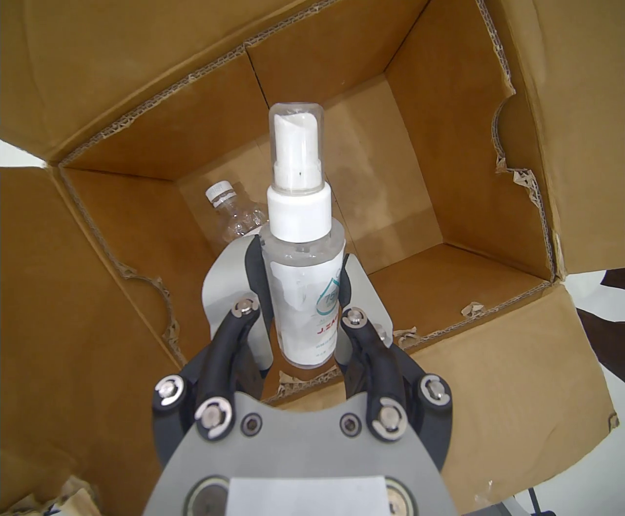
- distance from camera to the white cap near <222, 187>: 254 mm
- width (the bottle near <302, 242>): 39 mm
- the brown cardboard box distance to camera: 138 mm
